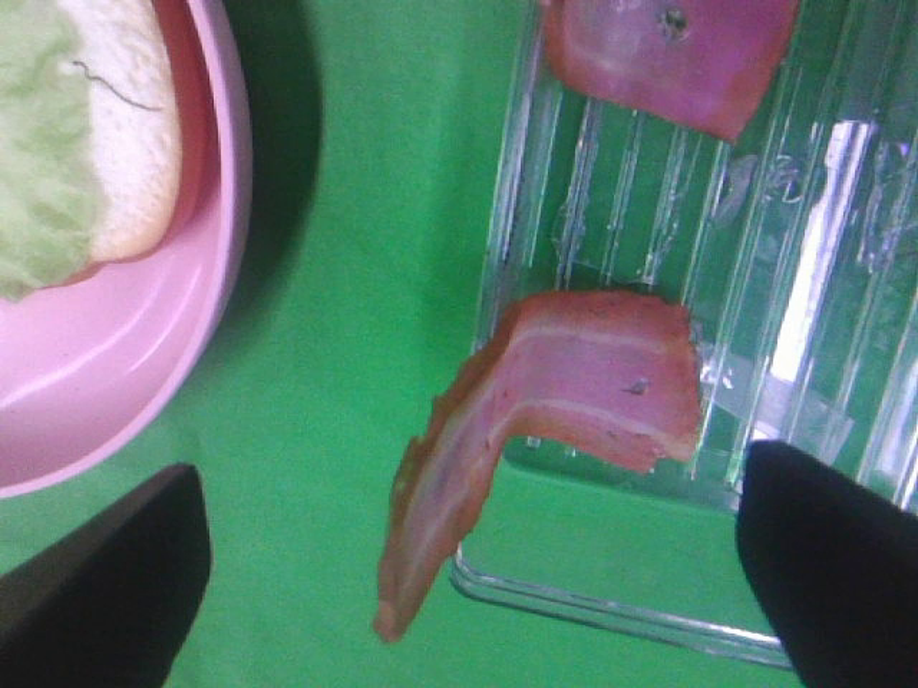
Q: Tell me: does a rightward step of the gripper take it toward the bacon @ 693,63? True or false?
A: true
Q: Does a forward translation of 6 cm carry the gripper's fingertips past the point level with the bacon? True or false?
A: false
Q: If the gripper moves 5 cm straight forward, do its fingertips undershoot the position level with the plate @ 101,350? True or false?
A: true
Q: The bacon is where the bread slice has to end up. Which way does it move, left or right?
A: right
